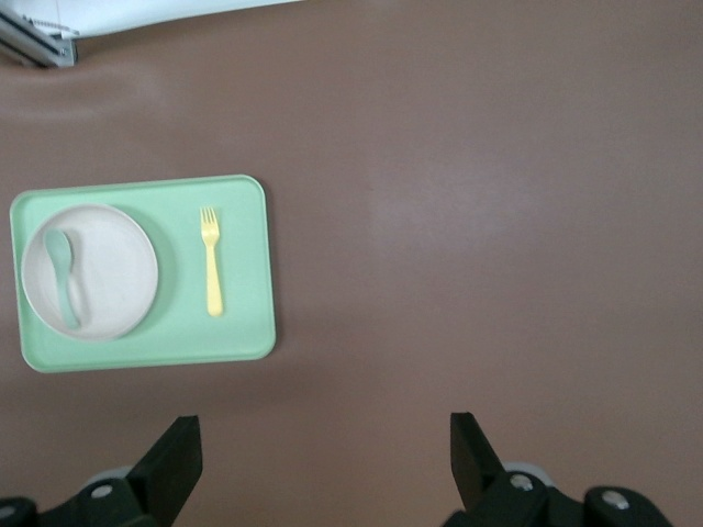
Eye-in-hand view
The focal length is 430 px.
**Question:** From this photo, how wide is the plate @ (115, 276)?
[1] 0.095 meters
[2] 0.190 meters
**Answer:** 2

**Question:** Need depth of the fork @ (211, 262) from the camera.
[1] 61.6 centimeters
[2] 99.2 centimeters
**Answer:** 1

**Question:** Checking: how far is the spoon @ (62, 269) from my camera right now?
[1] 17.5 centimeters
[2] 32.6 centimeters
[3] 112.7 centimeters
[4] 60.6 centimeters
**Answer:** 4

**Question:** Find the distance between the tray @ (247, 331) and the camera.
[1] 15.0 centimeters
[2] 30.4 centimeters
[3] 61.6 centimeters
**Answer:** 3

